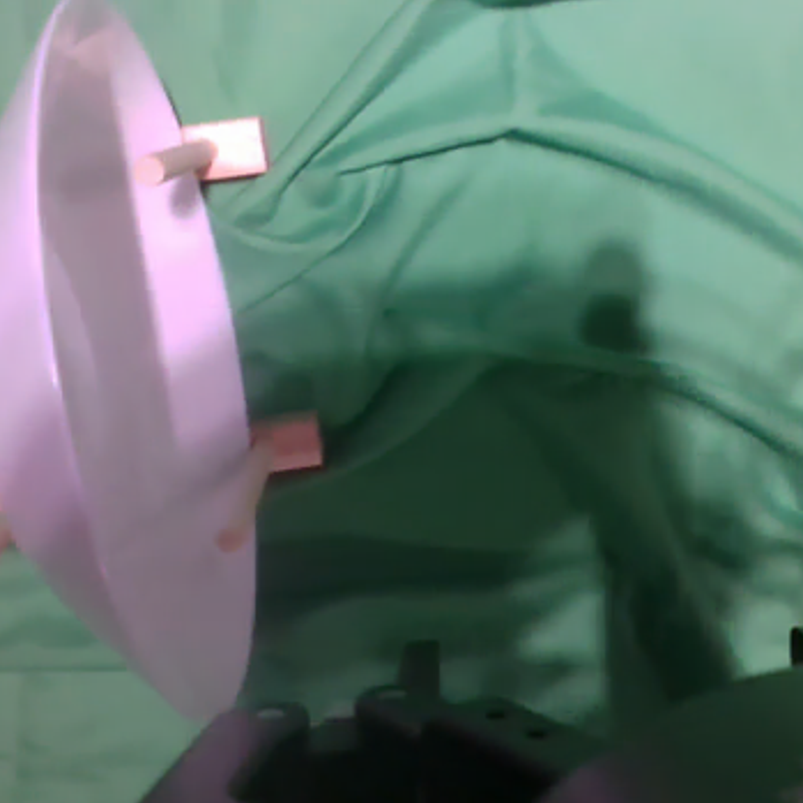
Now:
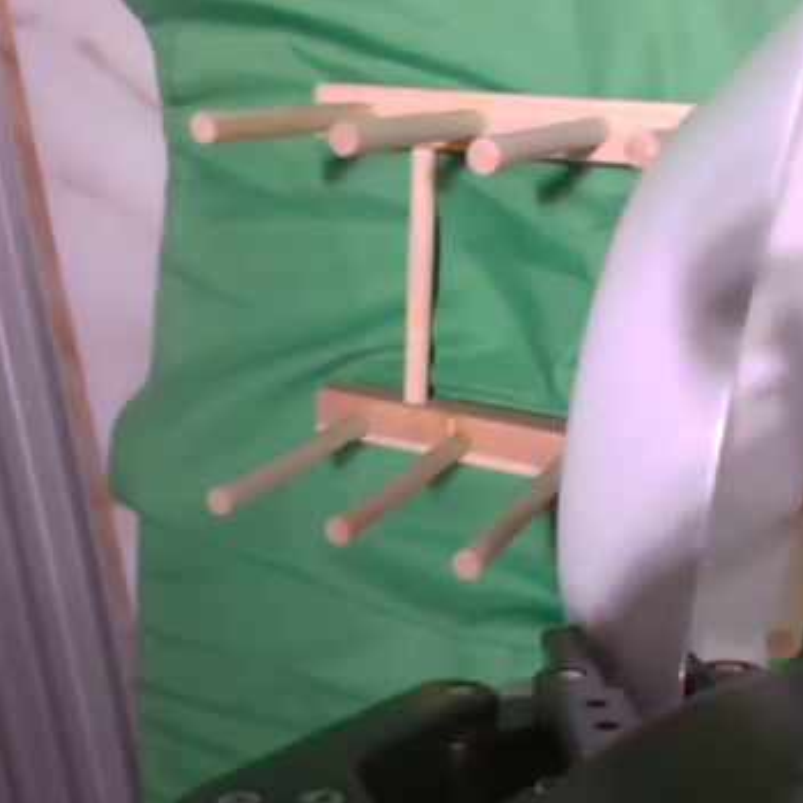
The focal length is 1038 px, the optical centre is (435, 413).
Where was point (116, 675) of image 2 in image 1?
out of view
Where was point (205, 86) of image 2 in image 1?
out of view
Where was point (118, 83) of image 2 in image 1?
out of view
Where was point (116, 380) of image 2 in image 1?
out of view
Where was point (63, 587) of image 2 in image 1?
out of view
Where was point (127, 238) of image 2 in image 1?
out of view
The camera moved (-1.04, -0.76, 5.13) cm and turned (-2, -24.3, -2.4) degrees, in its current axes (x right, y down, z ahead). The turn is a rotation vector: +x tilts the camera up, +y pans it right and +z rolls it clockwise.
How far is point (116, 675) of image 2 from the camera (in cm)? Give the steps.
Match in image 1: out of view, so can't triangulate
Depth ≈ 54.0 cm
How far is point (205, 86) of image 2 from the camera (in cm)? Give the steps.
Match in image 1: out of view, so can't triangulate
Depth ≈ 40.6 cm
